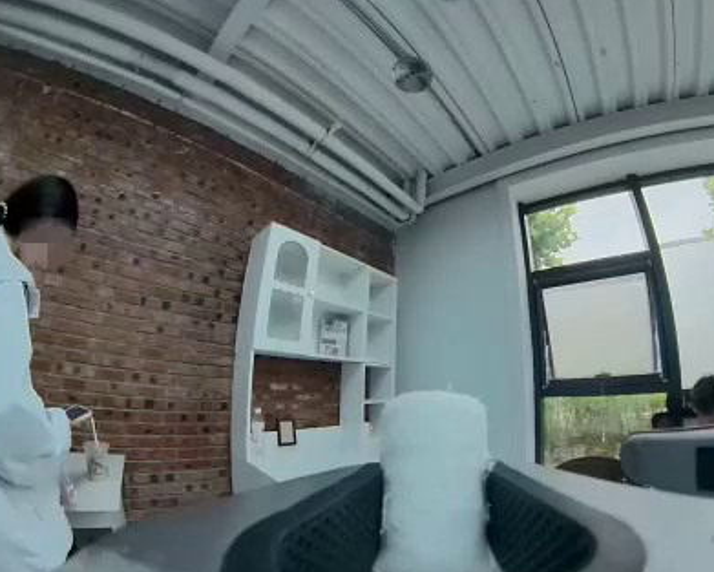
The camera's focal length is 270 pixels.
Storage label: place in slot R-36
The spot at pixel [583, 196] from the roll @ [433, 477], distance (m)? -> 2.4 m or so.
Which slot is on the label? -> The label says slot R-36.
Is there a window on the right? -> Yes, there is.
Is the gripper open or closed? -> The gripper is partly open, with its jaws on either side of a fuzzy white object.
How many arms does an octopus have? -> Eight arms
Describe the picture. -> A gripper is around a fuzzy white cylindrical object in a room with a brick wall, a white cabinet, a large window and a person standing at the left.
